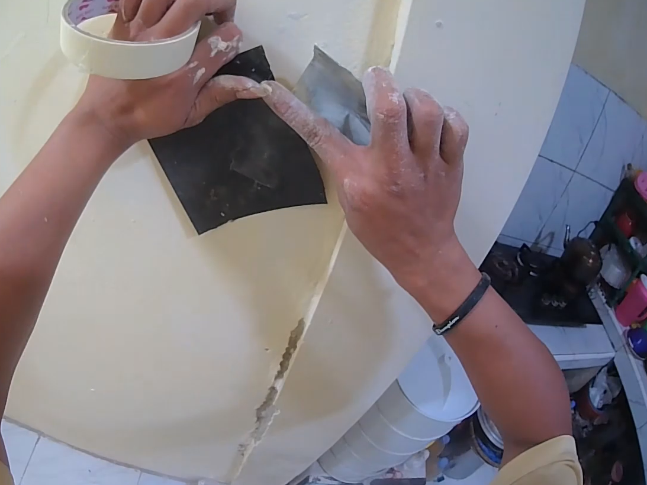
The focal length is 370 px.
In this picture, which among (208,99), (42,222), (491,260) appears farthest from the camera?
(491,260)

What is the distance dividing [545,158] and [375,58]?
3.922 ft

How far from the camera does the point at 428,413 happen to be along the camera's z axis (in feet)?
2.004

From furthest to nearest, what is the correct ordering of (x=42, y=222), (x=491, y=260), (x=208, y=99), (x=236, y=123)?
(x=491, y=260)
(x=236, y=123)
(x=208, y=99)
(x=42, y=222)

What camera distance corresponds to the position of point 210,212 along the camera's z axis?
305mm

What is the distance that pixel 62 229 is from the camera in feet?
0.626

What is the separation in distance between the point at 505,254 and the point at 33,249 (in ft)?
4.447

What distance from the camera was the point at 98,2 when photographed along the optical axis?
0.158m

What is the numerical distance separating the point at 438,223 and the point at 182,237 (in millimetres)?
229

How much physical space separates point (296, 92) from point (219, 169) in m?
0.093

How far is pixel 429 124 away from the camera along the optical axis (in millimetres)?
185

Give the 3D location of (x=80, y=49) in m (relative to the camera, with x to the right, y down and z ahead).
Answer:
(-0.115, -0.097, 0.132)

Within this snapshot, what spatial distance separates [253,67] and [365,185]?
0.103 meters

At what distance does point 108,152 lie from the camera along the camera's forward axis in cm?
21.2

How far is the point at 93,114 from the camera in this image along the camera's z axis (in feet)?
0.637

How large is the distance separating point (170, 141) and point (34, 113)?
13.4 centimetres

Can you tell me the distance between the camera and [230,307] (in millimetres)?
395

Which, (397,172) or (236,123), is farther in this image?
(236,123)

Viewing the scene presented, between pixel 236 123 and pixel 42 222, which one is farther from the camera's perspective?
pixel 236 123

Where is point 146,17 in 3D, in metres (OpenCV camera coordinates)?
(-0.097, -0.133, 0.165)

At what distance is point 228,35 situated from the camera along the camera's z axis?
18.9 cm

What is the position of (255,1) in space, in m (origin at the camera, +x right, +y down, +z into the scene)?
(-0.036, -0.158, 0.199)
